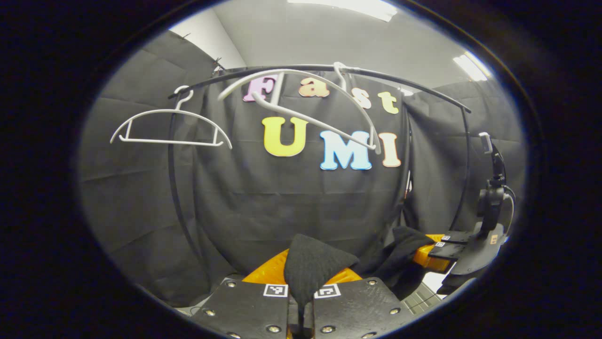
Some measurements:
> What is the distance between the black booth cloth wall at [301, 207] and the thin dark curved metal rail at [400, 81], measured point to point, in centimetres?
89.5
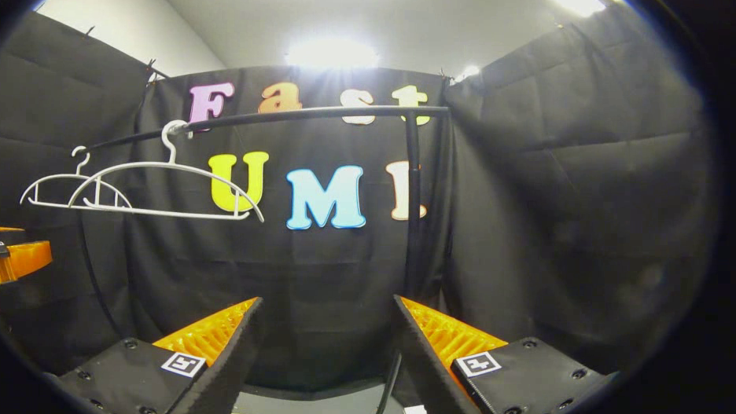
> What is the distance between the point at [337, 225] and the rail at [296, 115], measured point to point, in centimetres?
79.0
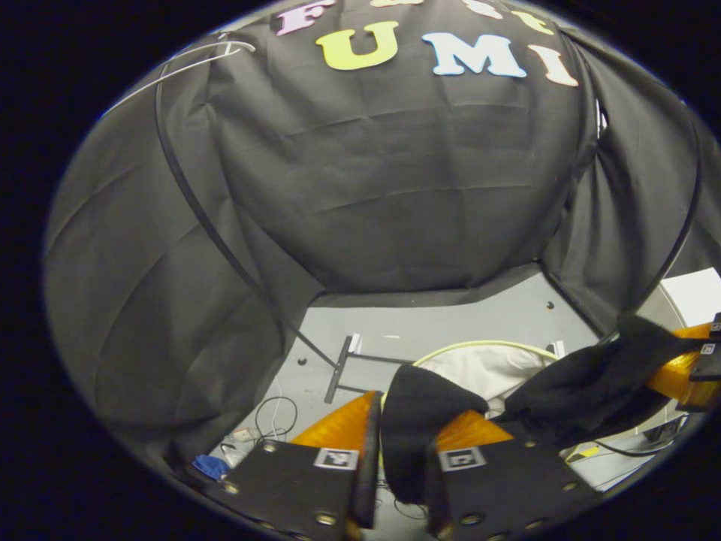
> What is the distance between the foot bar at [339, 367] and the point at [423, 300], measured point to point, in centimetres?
46.2
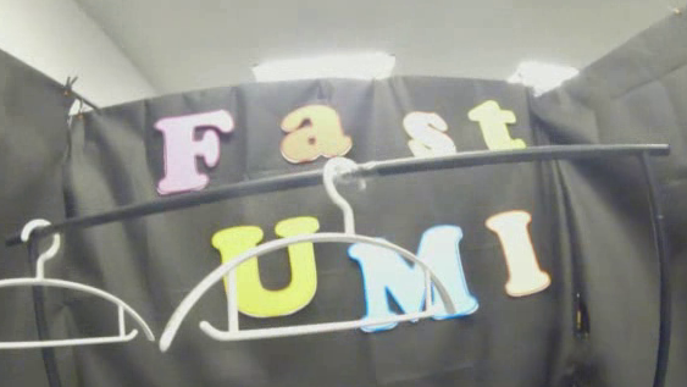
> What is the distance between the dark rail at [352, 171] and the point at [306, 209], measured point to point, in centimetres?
75.0
